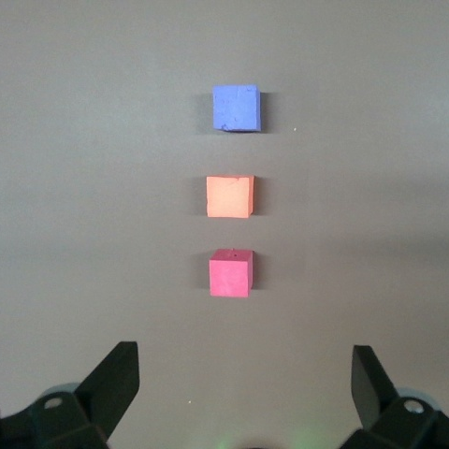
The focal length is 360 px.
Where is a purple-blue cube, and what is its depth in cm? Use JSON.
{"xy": [237, 108], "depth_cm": 50.2}
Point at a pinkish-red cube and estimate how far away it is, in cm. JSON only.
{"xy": [230, 273], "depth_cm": 55.7}
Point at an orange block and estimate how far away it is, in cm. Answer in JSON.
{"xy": [229, 196], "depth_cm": 52.9}
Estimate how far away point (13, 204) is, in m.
0.62
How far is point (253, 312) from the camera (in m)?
0.63
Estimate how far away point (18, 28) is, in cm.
55.3
